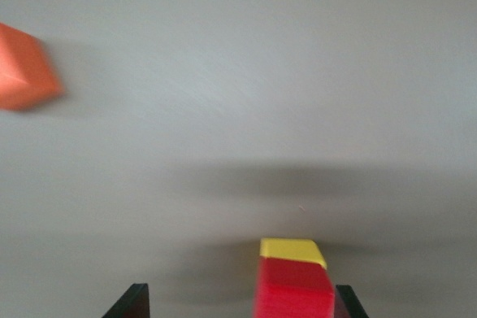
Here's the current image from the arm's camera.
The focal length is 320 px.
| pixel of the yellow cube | <292, 251> |
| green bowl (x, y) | Green bowl not visible. |
